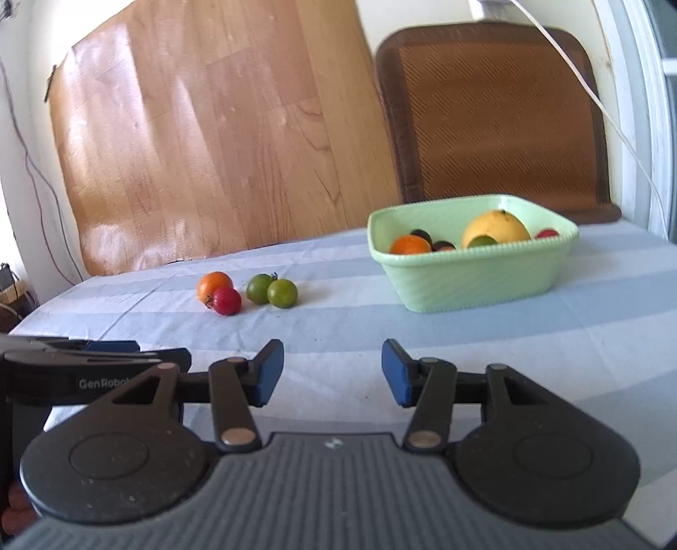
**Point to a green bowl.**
(470,271)

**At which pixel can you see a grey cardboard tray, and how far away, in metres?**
No grey cardboard tray visible

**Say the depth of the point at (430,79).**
Approx. 0.367 metres

